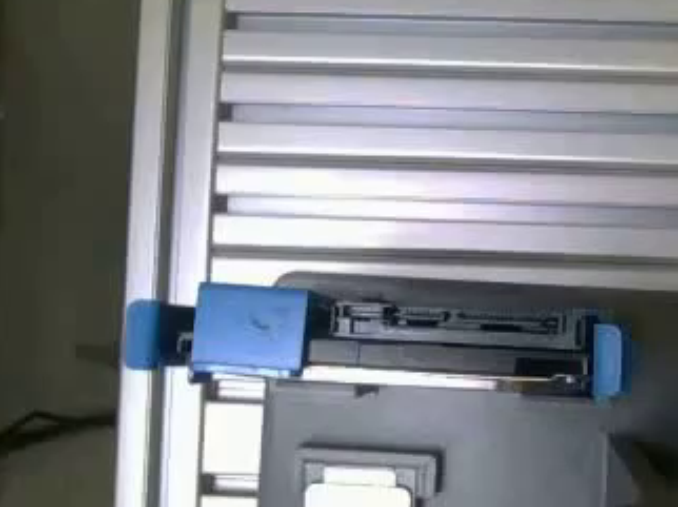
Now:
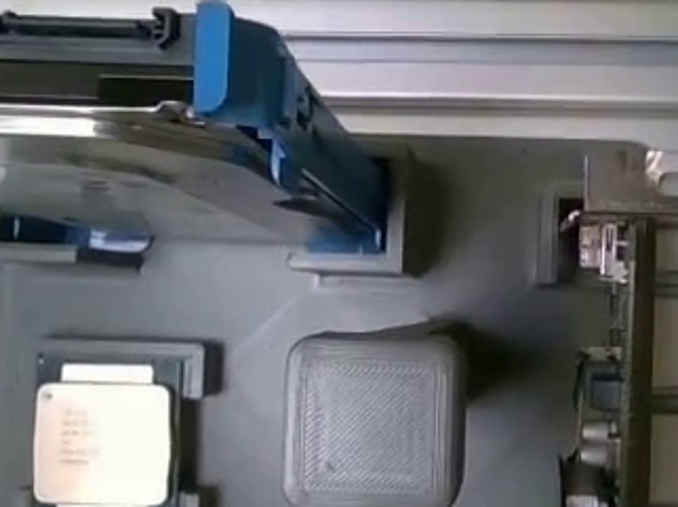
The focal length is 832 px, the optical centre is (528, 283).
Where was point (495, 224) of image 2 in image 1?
[662, 360]
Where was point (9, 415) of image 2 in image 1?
[278, 506]
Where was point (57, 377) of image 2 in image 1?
[321, 479]
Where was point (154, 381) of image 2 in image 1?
[397, 484]
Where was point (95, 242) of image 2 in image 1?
hidden
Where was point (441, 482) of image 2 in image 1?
out of view
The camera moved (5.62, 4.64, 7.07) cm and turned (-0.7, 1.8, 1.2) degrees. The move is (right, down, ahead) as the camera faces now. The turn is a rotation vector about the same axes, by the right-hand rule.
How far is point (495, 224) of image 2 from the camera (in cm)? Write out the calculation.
Match in image 1: (662, 360)
Lens distortion: small
Corrected for the turn = (662, 360) rotated by (0.7, -1.8, -1.2) degrees = (637, 347)
Disparity in x = 637 − 495 = 142 px
Pixels from centre = 637 − 528 = 109 px
Depth = (focal length × move right − pixels from centre × move ahead) ÷ disparity = (832 × 5.62 − 109 × 7.07) ÷ 142 = (4675.84 − 770.63) ÷ 142 = 3905.21 ÷ 142 = 27.5 cm
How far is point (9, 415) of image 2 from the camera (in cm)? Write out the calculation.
Match in image 1: (278, 506)
Lens distortion: too large to triangulate
Depth ≈ 26.9 cm
